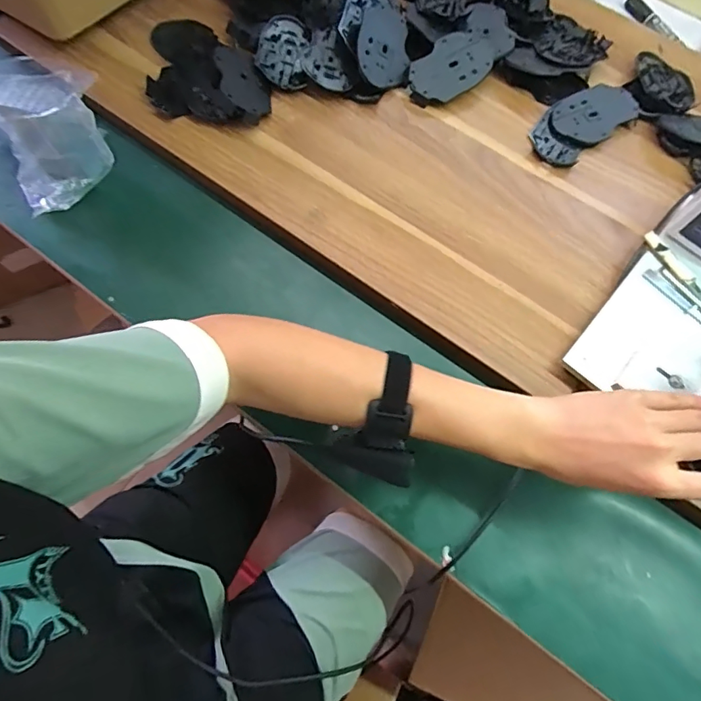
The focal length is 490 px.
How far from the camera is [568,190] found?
1.907 ft

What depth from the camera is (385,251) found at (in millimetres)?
546

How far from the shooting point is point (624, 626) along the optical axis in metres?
0.45

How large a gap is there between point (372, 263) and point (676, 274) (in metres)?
0.32

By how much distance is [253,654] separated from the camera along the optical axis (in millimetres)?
523

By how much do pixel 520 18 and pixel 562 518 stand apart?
63.7 centimetres

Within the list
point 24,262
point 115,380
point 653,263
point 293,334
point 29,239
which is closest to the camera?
point 115,380

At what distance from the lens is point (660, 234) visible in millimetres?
532

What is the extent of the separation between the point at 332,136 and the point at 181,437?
41.2 centimetres

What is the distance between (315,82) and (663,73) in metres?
0.47

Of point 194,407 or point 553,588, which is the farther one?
point 553,588

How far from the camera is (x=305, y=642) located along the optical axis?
0.53m

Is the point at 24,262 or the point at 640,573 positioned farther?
the point at 24,262

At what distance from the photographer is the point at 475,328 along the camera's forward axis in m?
0.51

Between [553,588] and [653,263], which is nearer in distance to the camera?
[553,588]

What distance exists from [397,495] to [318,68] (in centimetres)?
51.1

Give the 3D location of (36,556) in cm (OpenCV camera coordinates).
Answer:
(-20.4, 13.3, 32.6)

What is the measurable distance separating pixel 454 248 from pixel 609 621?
0.40m

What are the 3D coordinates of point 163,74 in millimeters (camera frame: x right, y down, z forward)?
(-227, -337, 587)

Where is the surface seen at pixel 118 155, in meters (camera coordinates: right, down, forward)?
(-0.293, -0.248, 0.614)

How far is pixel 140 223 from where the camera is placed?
0.60 metres

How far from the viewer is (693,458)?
35.0 centimetres

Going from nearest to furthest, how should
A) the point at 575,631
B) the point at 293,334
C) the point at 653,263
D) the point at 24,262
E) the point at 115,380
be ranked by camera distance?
the point at 115,380 < the point at 293,334 < the point at 575,631 < the point at 653,263 < the point at 24,262
